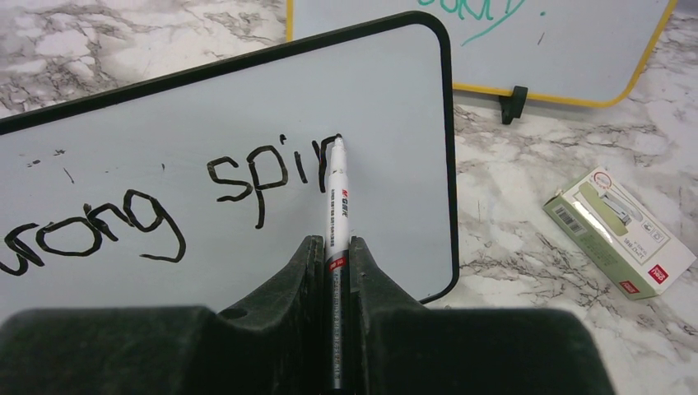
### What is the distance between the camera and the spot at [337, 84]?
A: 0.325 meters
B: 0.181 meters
B: 0.181 meters

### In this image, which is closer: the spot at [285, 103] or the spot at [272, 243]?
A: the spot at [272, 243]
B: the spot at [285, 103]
B: the spot at [285, 103]

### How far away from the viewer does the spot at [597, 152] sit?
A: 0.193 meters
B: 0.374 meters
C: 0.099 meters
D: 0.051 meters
B: 0.374 meters

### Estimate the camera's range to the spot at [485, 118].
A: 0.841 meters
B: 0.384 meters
B: 0.384 meters

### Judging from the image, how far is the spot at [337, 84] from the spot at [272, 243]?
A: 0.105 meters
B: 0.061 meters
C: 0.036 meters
A: 0.105 meters

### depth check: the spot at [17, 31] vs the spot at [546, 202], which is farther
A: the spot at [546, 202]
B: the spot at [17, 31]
B: the spot at [17, 31]

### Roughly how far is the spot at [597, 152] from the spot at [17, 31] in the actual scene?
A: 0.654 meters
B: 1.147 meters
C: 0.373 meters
A: 0.654 meters

